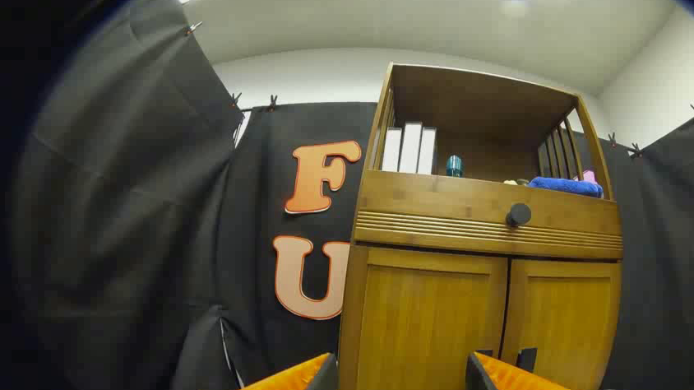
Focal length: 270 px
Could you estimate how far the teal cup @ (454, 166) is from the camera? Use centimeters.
Around 69.4 cm.

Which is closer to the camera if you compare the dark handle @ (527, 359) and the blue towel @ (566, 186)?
That would be the dark handle.

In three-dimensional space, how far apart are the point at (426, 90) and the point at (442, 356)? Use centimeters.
The distance is about 78.5 cm.

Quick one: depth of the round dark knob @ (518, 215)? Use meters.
Depth: 0.352 m.

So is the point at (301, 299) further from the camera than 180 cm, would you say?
No.

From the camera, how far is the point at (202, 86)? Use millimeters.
It's roughly 871 mm from the lens.

